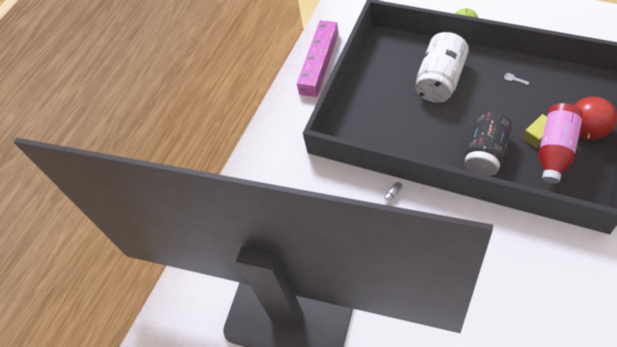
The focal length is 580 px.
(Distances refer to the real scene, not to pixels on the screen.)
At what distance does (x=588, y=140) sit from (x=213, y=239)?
781mm

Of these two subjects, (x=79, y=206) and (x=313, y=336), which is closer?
(x=79, y=206)

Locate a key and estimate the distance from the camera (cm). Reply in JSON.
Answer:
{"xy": [512, 78], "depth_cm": 126.1}

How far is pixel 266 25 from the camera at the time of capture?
1640 millimetres

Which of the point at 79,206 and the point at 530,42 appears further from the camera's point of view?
the point at 530,42

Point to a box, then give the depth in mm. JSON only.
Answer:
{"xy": [317, 58], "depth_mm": 1320}

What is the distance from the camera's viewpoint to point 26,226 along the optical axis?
1.020 metres

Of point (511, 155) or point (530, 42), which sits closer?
point (511, 155)

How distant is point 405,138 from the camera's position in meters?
1.220

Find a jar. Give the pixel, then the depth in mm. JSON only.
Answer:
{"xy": [488, 143], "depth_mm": 1105}

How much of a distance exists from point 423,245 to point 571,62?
812 mm

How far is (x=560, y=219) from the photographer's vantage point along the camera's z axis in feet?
3.531

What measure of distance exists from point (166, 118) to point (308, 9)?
47.13 inches

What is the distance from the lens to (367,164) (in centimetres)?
118.0

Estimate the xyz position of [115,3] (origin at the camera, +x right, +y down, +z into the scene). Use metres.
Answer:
(-0.353, -0.312, 1.064)

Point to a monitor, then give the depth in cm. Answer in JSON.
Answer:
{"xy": [277, 246], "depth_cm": 79.4}

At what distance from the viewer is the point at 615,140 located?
3.781 feet

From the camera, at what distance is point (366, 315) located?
1038 mm

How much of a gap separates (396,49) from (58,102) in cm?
74.3

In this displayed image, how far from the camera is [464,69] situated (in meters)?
1.295

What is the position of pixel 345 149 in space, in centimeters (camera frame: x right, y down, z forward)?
(7.4, -4.8, 116.3)
